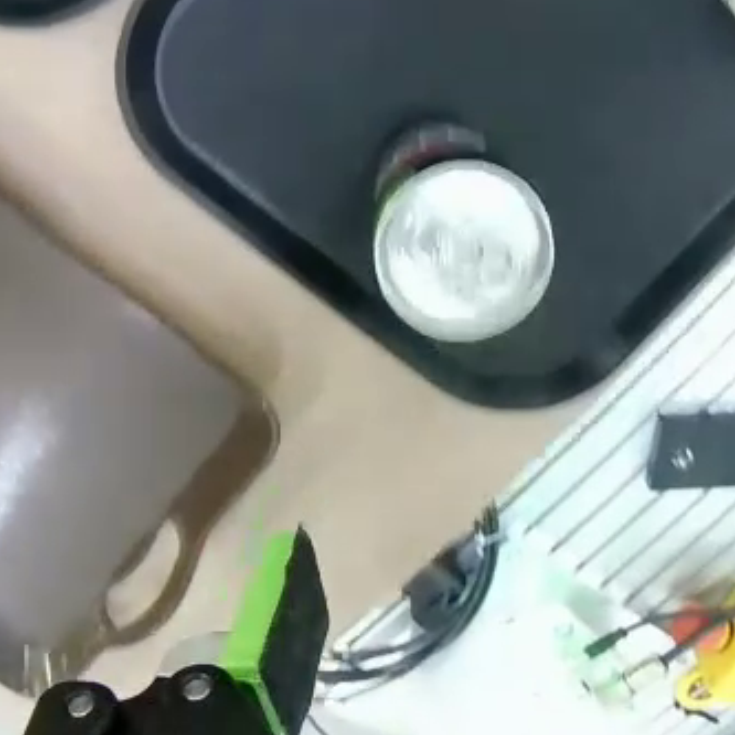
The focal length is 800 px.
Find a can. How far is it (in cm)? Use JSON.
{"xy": [462, 248], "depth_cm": 22.6}
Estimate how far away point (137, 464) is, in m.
0.368
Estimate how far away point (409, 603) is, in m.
0.555
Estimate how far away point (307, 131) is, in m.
0.325
